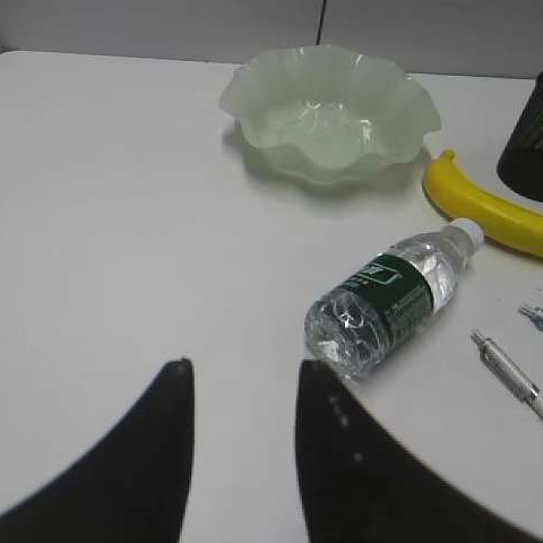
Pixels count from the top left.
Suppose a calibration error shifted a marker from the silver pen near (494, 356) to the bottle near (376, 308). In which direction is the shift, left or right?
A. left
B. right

A

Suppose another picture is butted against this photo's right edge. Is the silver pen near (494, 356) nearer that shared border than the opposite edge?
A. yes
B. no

A

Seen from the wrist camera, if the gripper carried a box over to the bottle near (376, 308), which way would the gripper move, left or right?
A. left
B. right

B

